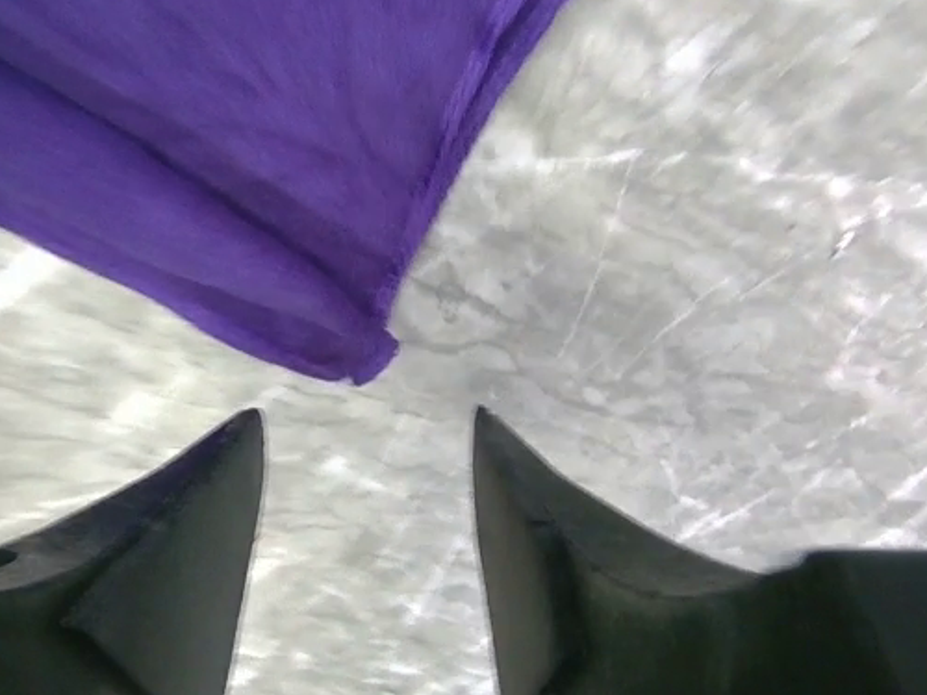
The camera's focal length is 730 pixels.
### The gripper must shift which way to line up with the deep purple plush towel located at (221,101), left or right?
Left.

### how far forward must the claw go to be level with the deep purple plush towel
8.8 centimetres.

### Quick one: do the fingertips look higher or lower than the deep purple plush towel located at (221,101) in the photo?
Lower.

